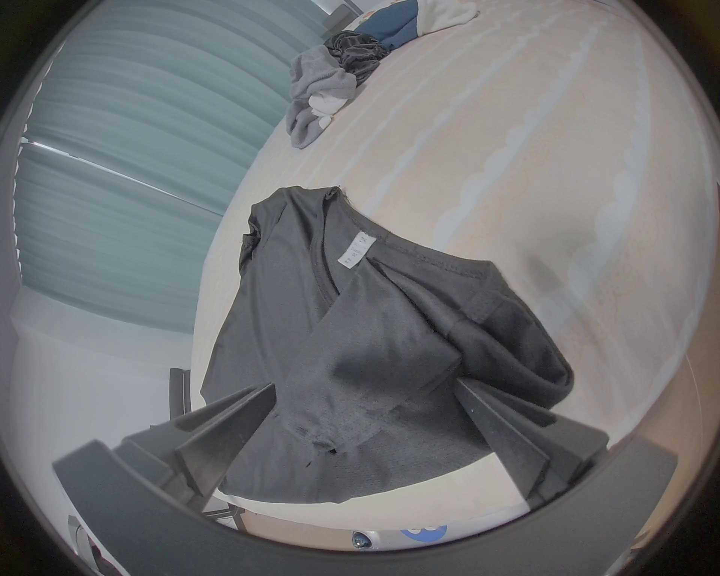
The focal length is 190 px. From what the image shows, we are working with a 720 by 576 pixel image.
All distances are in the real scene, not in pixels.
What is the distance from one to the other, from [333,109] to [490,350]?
42.6 centimetres

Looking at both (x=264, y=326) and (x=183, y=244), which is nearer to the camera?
(x=264, y=326)

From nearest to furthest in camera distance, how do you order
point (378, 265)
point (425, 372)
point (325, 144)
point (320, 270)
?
point (425, 372) → point (378, 265) → point (320, 270) → point (325, 144)

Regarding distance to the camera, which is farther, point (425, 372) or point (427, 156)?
point (427, 156)

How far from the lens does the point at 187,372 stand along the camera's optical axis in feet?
5.236

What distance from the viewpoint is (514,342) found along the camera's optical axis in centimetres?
7.5

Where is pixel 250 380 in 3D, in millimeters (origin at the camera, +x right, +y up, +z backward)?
(-151, -128, -233)

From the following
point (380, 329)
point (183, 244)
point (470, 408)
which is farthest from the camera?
point (183, 244)

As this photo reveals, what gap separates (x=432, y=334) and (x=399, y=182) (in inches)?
4.80

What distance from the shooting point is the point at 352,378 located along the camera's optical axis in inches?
4.40

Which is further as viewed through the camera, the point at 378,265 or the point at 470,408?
the point at 378,265

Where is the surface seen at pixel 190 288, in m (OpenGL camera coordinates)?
(-1.767, -0.006, -1.636)

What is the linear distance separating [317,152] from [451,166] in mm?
247

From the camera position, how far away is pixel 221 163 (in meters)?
1.075

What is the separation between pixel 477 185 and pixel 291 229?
208 mm

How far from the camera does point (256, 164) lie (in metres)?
0.800

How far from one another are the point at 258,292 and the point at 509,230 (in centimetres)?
29.5

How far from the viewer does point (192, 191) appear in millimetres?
1094

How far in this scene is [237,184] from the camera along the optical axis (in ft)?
4.047

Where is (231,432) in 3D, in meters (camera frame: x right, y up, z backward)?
(-0.048, -0.053, -0.054)

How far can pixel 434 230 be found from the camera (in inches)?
4.66

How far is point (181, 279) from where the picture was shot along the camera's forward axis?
4.972ft

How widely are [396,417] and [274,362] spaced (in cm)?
15.6
